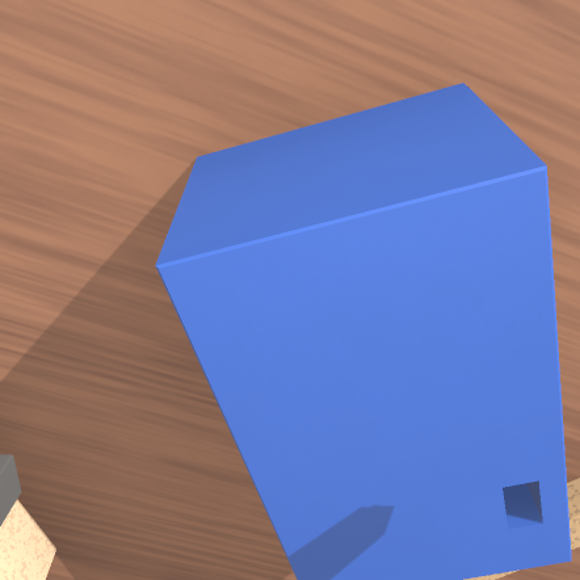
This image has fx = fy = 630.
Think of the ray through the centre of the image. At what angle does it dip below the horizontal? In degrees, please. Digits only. 60
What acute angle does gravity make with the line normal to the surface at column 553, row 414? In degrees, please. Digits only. 1
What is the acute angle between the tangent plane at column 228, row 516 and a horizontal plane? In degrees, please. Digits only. 0
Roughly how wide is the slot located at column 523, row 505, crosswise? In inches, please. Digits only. 0.3
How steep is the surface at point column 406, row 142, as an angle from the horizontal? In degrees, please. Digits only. 90
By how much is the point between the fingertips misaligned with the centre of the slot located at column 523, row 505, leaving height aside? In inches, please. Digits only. 2.4
